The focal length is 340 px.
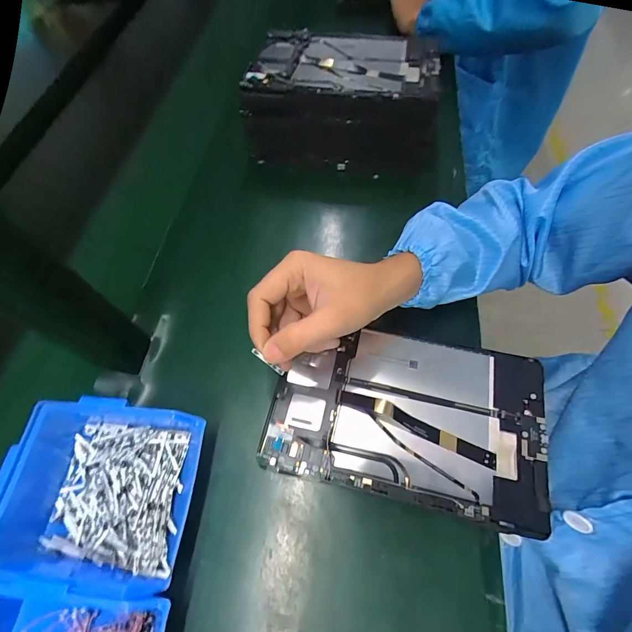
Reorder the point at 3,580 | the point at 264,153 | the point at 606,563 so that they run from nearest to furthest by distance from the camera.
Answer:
1. the point at 3,580
2. the point at 606,563
3. the point at 264,153

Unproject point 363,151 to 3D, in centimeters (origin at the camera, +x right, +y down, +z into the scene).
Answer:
(6.5, -22.3, 46.9)

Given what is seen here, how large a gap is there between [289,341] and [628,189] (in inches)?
11.30

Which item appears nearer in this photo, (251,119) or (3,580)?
(3,580)

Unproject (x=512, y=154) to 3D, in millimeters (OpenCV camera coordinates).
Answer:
(461, -378, 808)

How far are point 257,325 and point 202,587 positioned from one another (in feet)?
0.732

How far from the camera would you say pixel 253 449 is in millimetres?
337

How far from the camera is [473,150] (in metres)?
0.768

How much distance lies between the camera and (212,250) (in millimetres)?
466

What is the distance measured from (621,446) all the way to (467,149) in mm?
696

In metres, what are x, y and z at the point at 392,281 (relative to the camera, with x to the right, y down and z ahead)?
(0.065, -0.029, 0.294)

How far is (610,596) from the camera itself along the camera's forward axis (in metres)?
0.268

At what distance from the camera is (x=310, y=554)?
288 mm

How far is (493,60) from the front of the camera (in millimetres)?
548

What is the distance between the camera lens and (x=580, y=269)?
31.5 cm

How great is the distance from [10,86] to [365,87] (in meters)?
1.576

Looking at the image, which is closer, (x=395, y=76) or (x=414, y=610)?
(x=414, y=610)

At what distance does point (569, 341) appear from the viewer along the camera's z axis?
2.859 ft

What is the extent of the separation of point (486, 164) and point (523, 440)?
73.2 centimetres

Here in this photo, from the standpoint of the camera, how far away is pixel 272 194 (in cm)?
50.2

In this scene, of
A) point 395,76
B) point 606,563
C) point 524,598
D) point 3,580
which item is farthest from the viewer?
point 395,76

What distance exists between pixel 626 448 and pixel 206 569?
34.2 centimetres

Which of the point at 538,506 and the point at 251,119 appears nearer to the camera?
the point at 538,506
